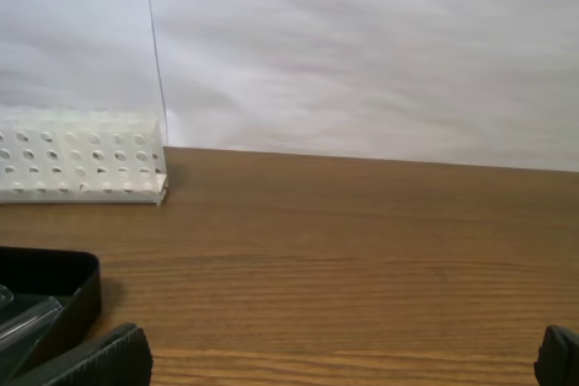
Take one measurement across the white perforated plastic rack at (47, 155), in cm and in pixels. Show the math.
Real span ≈ 9.9 cm
Edge pixels: (59, 110), (60, 201)
Span in pixels = √((60 − 59)² + (201 − 110)²) = 91 px
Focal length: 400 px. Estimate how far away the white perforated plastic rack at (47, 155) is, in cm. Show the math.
Depth = focal length × real span ÷ span in pixels = 400 × 9.9 ÷ 91 = 43.5 cm
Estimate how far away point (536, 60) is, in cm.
58.3
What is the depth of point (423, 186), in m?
0.585
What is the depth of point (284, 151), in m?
0.629
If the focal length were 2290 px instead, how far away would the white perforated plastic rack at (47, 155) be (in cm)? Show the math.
Depth = focal length × real span ÷ span in pixels = 2290 × 9.9 ÷ 91 = 249.1 cm
